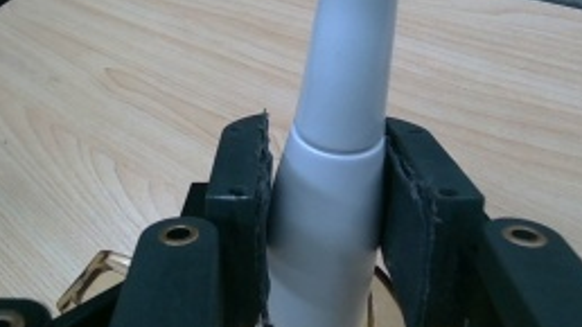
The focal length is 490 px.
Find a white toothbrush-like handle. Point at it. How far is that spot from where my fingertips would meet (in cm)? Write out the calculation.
Where the fingertips would meet: at (317, 154), depth ≈ 11.2 cm
White toothbrush-like handle: at (341, 136), depth ≈ 8.4 cm
Ahead = object depth - fingertip depth = 8.4 - 11.2 = -2.8 cm
Right of the fingertips ≈ 0.2 cm
Down from the fingertips ≈ -0.5 cm
Total distance = sqrt(ahead^2 + right^2 + down^2) = sqrt((-2.8)^2 + 0.2^2 + (-0.5)^2) = 2.9 cm
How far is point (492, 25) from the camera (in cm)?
31.1
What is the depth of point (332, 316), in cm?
9.7
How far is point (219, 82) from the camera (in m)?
0.318
